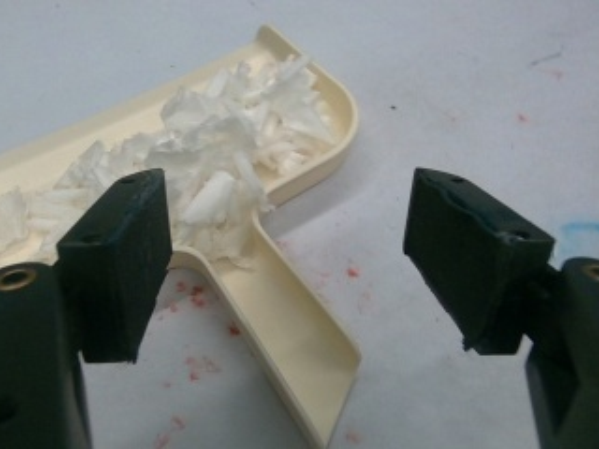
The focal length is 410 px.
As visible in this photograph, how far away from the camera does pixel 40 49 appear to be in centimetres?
22.4

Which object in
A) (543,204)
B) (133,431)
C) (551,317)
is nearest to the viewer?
(551,317)

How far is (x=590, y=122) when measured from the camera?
0.682 ft

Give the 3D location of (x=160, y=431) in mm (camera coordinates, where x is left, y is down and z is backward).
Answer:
(45, 67, -127)

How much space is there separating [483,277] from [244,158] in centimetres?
9.7

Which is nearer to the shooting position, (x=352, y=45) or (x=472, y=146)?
(x=472, y=146)

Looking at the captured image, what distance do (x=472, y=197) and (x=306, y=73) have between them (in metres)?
0.129

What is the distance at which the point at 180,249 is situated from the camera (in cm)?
14.2

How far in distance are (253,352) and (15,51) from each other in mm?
225

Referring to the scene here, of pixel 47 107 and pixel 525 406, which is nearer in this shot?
pixel 525 406

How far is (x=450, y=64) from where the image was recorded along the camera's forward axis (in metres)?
0.228

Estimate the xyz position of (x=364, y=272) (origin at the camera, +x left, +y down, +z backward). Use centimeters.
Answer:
(-2.5, 1.9, -16.0)

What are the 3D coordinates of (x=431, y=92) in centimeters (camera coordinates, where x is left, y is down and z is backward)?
(-6.8, -6.8, -21.5)

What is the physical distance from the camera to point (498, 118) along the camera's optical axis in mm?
207

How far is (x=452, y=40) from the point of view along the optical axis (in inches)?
9.43

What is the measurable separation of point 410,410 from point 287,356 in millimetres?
44

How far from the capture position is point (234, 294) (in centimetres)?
15.2

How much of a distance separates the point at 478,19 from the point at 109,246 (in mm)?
262

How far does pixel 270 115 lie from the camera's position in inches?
6.71

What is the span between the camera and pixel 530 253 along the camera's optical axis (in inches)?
2.96

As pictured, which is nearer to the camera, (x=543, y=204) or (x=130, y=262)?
(x=130, y=262)

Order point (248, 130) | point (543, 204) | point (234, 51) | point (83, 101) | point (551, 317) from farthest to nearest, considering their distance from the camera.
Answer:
point (234, 51) > point (83, 101) > point (543, 204) > point (248, 130) > point (551, 317)

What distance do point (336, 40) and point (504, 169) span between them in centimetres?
11.8
